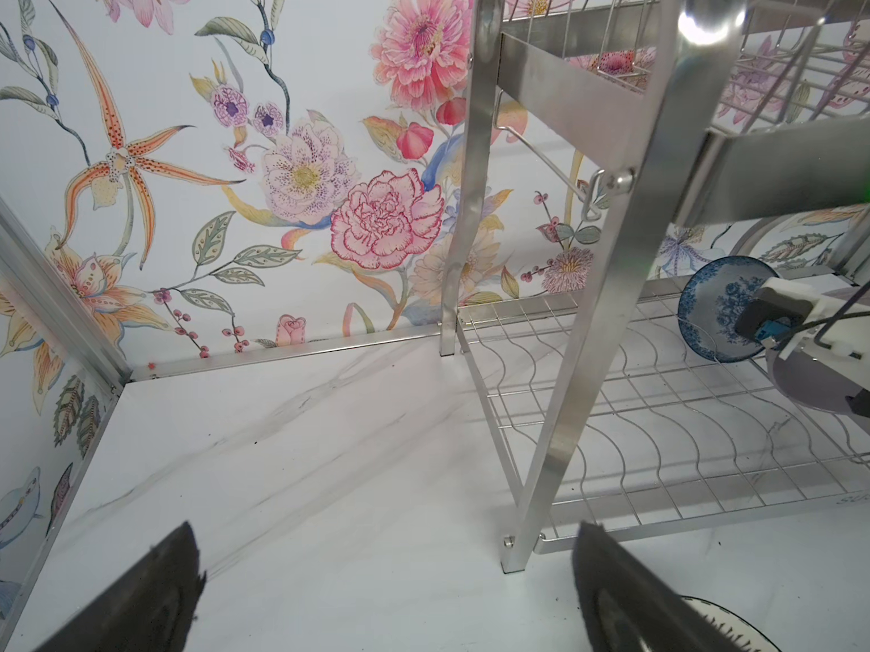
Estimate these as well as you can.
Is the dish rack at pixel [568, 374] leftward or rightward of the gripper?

From what I can see, right.

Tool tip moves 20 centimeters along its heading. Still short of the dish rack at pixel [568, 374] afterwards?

no

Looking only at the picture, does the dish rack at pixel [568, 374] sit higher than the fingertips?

Yes.

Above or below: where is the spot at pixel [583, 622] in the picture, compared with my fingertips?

The spot at pixel [583, 622] appears below the fingertips in the picture.

